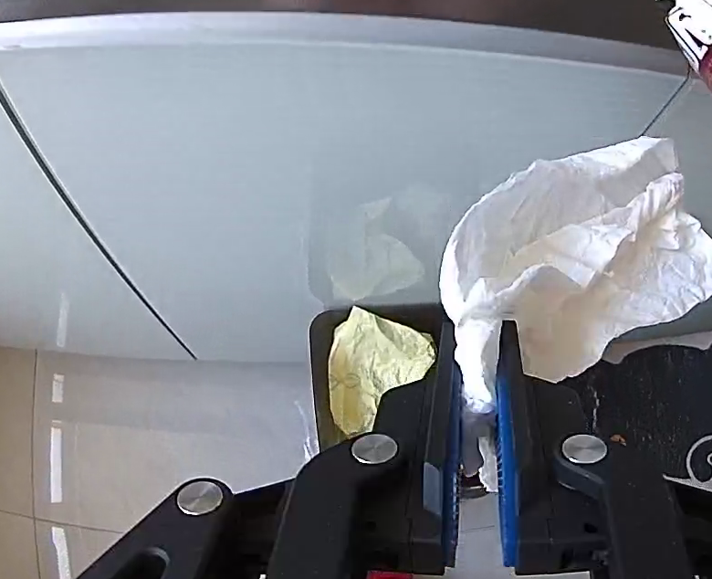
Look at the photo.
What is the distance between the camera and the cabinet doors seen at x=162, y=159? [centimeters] 31.9 cm.
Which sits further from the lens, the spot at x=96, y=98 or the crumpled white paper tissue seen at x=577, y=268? The spot at x=96, y=98 is further away.
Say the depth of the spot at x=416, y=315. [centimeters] Looks like 60.5 cm.
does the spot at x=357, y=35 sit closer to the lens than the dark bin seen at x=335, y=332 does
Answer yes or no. yes
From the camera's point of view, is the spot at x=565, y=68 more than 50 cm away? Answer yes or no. no
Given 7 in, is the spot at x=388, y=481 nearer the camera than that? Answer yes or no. yes
